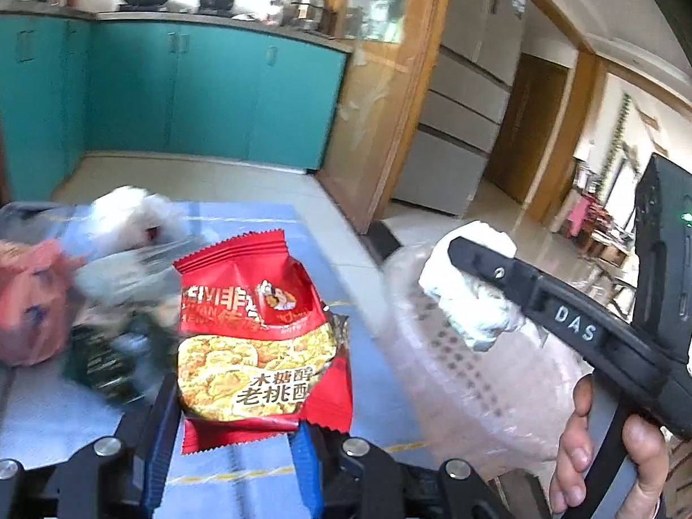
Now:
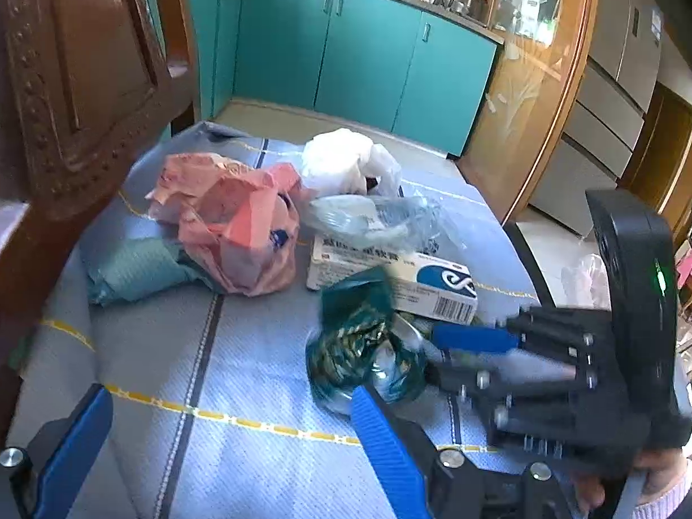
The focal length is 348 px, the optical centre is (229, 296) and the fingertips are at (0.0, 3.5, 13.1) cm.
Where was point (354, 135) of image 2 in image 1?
[134, 189]
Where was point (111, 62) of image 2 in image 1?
out of view
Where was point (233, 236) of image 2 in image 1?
out of view
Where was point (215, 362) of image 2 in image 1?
[9, 425]
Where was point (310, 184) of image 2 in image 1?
[83, 251]
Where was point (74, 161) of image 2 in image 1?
out of view
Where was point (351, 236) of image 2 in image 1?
[101, 296]
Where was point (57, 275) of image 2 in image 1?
out of view
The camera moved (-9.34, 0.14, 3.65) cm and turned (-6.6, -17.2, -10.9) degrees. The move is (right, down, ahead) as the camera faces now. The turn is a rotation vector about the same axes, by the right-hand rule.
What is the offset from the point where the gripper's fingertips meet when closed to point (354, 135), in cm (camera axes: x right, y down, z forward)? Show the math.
Same point in image 1: (134, 189)
Lens distortion: too large to triangulate
Depth: about 28.6 cm
Right of the camera: about 11.7 cm
Down from the camera: about -15.1 cm
Offset = (right, down, depth) - fingertips = (11.7, -15.1, 28.6) - (0.0, 3.5, 13.1) = (11.7, -18.6, 15.5) cm
Would the fingertips close on that exact spot? no
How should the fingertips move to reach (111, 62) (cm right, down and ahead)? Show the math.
Same point in image 1: out of view, so can't triangulate
Depth: about 18.3 cm
Right of the camera: about -7.8 cm
Down from the camera: about -15.5 cm
Offset = (right, down, depth) - fingertips = (-7.8, -15.5, 18.3) - (0.0, 3.5, 13.1) = (-7.8, -19.0, 5.2) cm
Would the fingertips close on that exact spot? no
